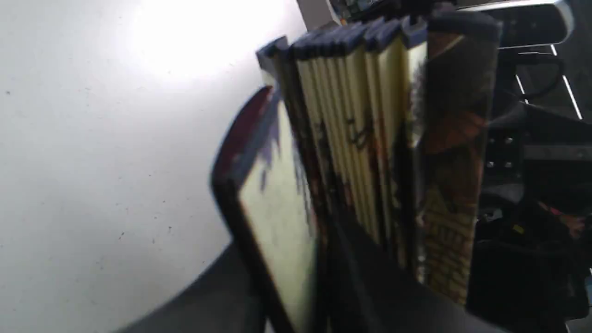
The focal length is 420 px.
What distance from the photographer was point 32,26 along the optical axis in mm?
200

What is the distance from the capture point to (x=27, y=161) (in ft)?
0.568

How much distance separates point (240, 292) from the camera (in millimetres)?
74

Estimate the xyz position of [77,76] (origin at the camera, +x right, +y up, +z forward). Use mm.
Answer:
(-109, 34, 214)

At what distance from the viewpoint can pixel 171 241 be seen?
232 mm

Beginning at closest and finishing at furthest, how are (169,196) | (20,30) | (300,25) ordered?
(20,30) → (169,196) → (300,25)

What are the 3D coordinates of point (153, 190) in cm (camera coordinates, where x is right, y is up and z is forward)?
(-7.7, -2.7, 23.5)

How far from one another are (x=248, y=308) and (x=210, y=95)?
0.280 meters

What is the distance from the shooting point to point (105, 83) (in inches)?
9.09

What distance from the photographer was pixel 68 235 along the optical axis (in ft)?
0.581

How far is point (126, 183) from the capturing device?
8.59 inches

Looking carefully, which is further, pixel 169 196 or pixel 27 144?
pixel 169 196

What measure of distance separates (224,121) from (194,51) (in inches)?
2.40

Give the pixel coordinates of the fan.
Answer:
[351,152]

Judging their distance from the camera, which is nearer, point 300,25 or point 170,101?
point 170,101

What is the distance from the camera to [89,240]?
0.186 m

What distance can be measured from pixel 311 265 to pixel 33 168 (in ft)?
0.455
